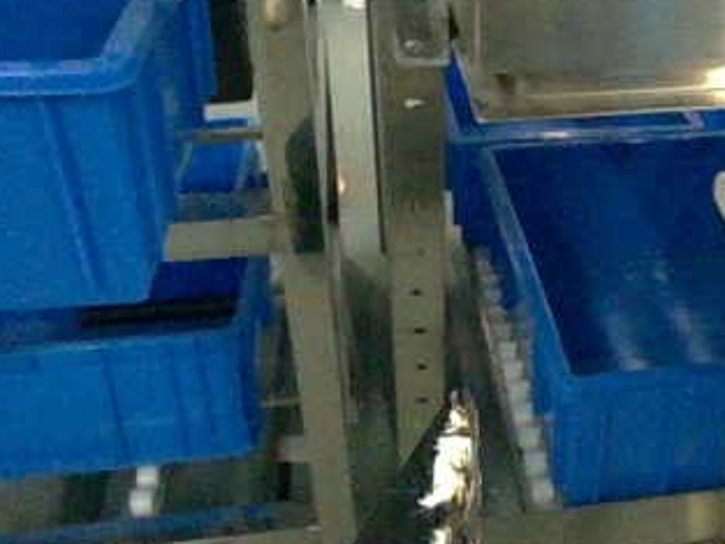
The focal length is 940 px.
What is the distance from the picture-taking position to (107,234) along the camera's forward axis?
0.602 m

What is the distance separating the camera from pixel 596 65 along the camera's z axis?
0.525m

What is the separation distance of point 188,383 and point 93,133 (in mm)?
476

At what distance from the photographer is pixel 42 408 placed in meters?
1.003

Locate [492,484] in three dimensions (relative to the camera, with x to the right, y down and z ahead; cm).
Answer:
(12.8, 20.9, 92.6)

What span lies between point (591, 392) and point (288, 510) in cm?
37.1

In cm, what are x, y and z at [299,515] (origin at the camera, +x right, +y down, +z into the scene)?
(-6.0, 24.6, 99.0)

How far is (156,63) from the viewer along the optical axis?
622mm

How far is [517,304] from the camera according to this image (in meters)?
1.038

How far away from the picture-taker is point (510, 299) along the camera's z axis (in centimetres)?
106.3

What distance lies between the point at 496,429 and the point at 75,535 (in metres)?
0.426

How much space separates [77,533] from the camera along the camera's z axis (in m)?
0.995

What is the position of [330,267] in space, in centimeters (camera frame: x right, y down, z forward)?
(-2.5, -0.5, 77.5)

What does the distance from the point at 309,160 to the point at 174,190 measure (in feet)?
0.311

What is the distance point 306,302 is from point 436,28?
10.25 inches

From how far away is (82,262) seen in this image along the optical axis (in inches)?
23.89

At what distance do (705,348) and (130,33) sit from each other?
74.1 centimetres

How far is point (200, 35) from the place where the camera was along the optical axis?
0.773m
